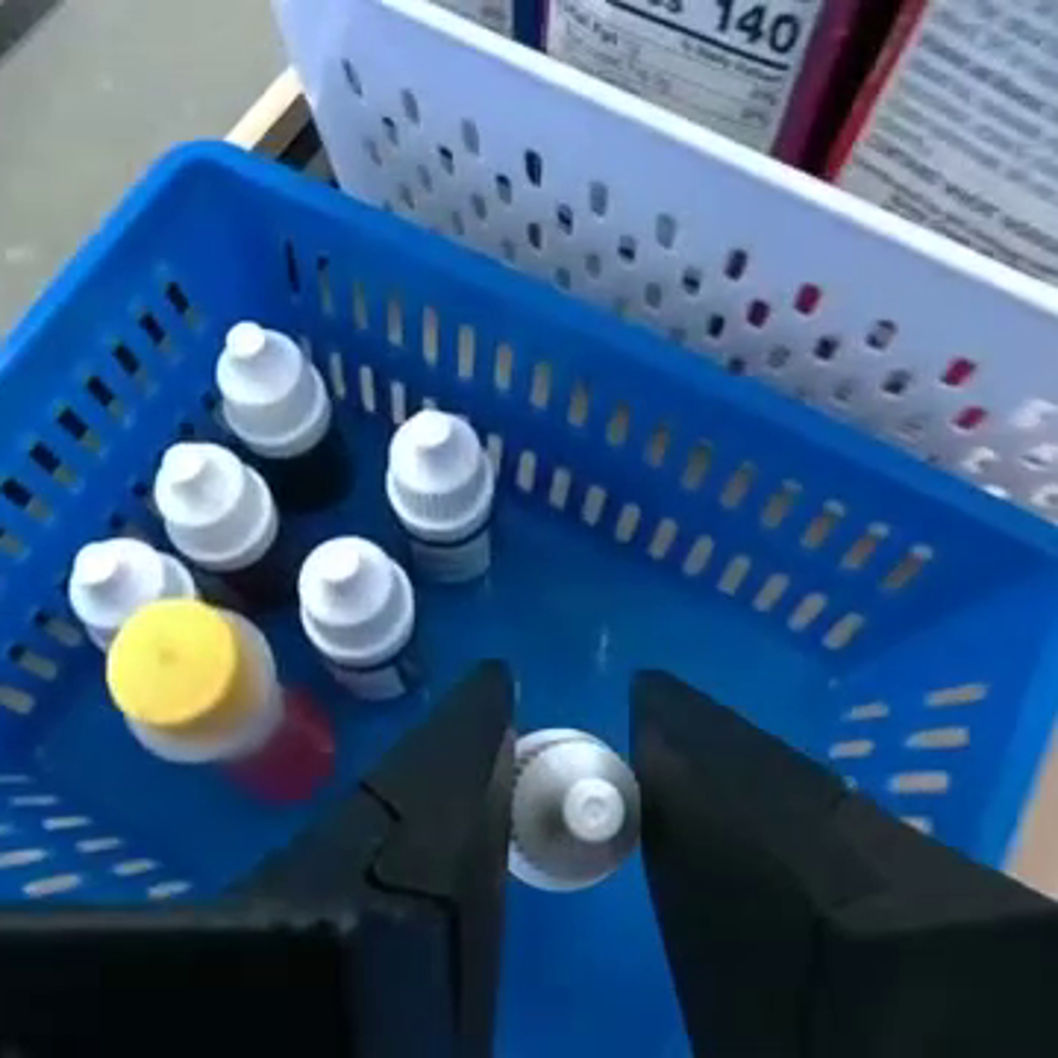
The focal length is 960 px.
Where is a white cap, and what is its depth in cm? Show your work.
Location: (213, 495)
Edge pixels: (161, 455), (261, 555)
Apparent span = sqrt((261 - 161)^2 + (555 - 455)^2) = 141 px
True span ≈ 2.2 cm
Depth = focal length * true span / apparent span = 960 * 2.2 / 141 = 15.0 cm
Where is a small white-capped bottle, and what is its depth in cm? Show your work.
Location: (439, 480)
Edge pixels: (389, 495), (492, 495)
Apparent span = 492 - 389 = 103 px
True span ≈ 1.7 cm
Depth = focal length * true span / apparent span = 960 * 1.7 / 103 = 15.8 cm
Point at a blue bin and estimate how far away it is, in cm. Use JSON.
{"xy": [733, 548], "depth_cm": 16.3}
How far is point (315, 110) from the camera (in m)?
0.160
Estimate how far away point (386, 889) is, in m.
0.060
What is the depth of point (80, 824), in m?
0.157
